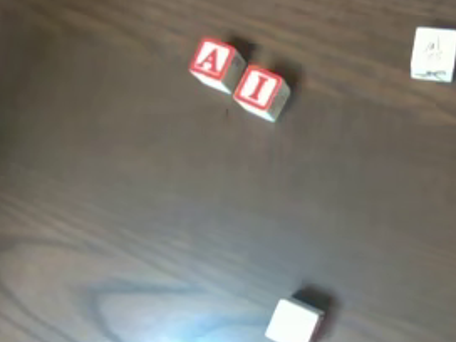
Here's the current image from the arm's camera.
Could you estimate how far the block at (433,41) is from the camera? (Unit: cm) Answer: 39.3 cm
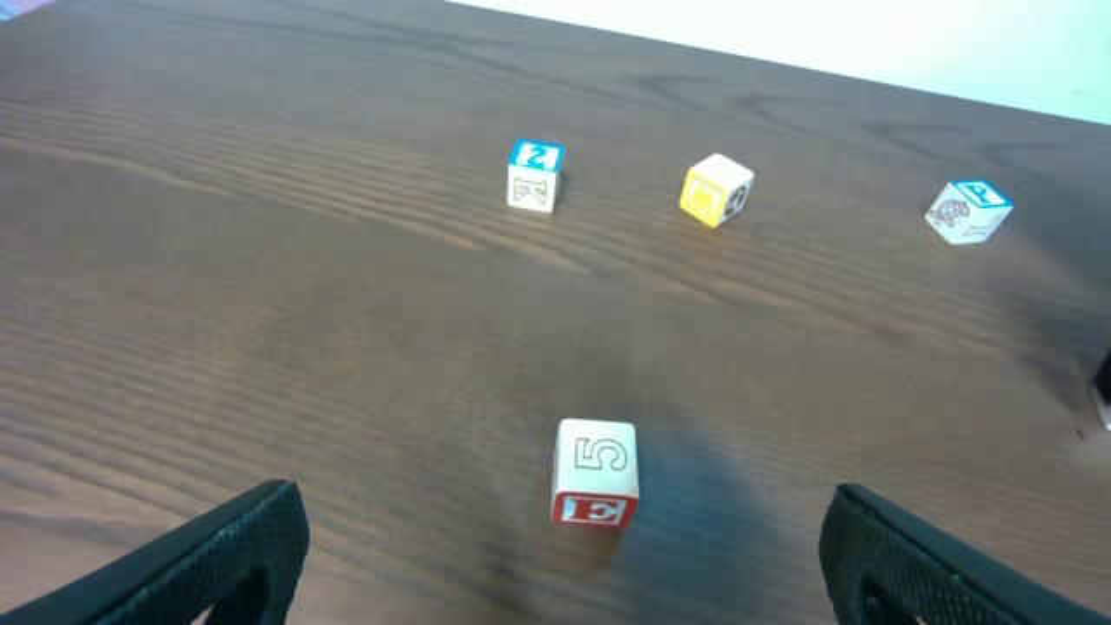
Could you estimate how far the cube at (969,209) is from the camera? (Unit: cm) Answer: 35.3 cm
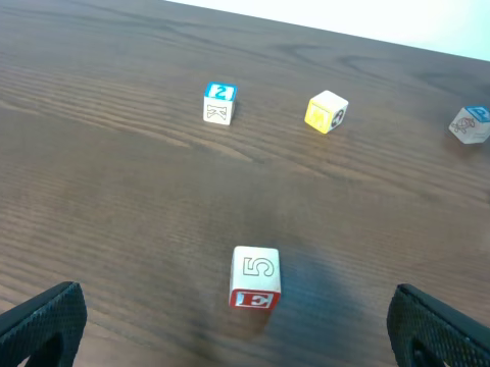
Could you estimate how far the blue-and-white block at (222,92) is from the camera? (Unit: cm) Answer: 33.2 cm
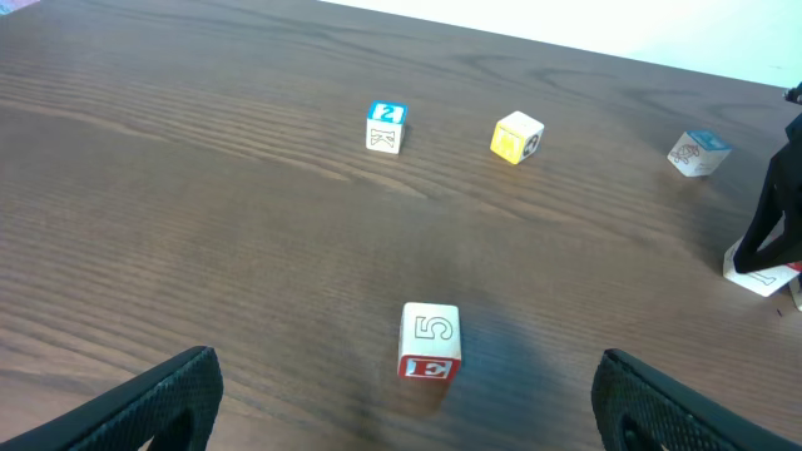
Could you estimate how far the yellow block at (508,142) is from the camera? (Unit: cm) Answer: 34.9 cm
